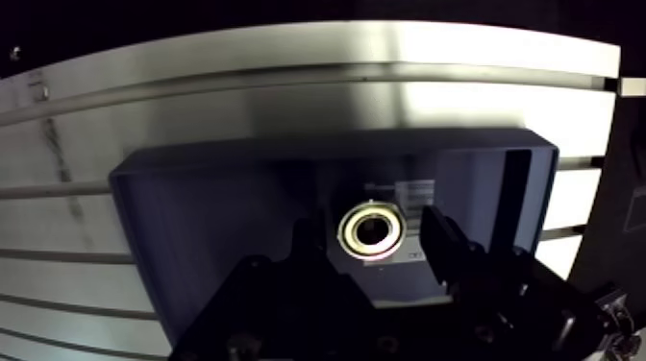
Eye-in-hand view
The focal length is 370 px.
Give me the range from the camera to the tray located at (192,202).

Roughly 18.2 cm.

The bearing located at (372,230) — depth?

Looks like 18.0 cm.

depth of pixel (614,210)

20.7 cm or so.

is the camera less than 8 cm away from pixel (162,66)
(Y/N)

N

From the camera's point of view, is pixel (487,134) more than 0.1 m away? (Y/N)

Y

